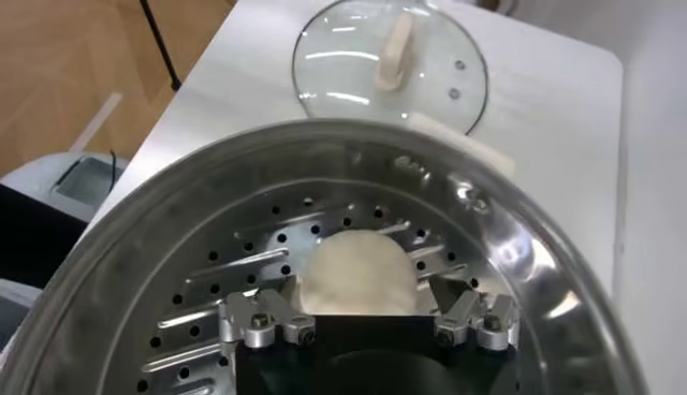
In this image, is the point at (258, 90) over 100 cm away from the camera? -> no
